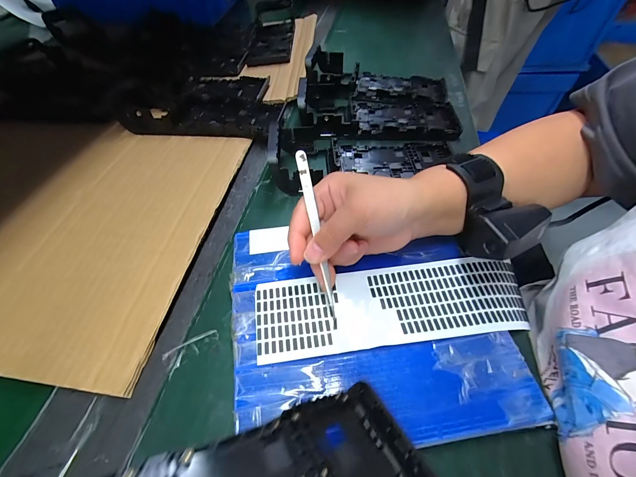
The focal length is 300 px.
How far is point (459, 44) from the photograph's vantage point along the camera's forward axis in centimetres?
81.3

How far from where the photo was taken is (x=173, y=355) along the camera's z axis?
226 millimetres

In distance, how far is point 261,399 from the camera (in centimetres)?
19.7

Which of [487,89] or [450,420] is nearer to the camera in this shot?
[450,420]

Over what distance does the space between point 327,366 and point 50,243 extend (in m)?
0.279

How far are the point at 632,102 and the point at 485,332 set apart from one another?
0.210m

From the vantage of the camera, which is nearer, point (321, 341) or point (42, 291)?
point (321, 341)

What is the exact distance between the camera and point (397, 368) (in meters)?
0.209

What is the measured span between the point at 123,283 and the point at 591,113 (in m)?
0.423

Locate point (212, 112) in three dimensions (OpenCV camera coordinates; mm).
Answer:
(-148, -176, 415)

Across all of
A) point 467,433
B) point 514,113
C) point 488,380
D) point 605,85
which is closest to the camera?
point 467,433

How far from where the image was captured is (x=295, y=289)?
0.804ft

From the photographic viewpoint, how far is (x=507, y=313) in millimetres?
237

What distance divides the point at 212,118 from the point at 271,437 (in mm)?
389

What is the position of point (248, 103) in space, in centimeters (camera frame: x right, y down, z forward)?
(-9.8, -19.2, 42.1)

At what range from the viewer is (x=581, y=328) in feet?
0.625

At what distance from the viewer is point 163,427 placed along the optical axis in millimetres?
195

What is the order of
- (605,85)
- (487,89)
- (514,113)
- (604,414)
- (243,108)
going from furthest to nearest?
(514,113) > (487,89) > (243,108) > (605,85) > (604,414)

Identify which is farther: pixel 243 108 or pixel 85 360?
pixel 243 108

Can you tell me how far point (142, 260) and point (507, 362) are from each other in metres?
0.304

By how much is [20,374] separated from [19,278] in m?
0.086

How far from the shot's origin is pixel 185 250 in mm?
268

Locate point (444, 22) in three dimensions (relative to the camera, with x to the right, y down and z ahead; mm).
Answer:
(343, -584, 802)
